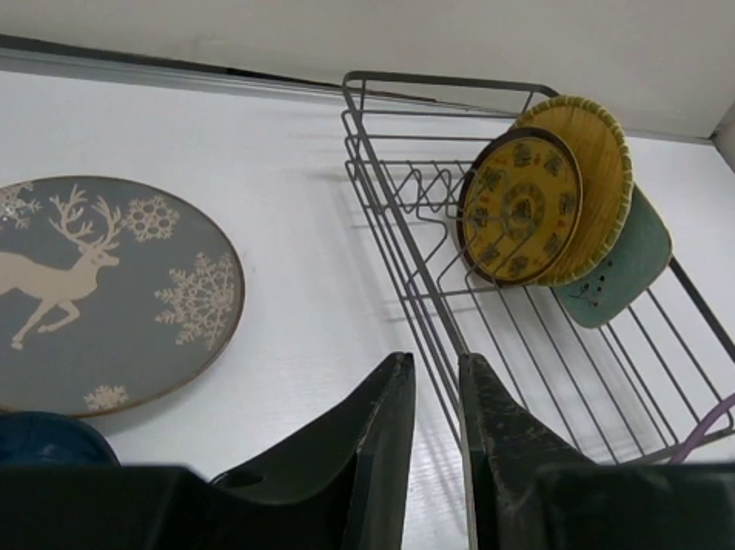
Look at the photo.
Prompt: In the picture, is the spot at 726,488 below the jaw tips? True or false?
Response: True.

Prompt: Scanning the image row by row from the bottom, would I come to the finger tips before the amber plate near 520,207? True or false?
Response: True.

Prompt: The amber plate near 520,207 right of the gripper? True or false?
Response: True

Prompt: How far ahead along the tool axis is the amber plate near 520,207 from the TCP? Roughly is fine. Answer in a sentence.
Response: The forward offset of the amber plate near 520,207 from the gripper's fingertips along the approach axis is 0.35 meters.

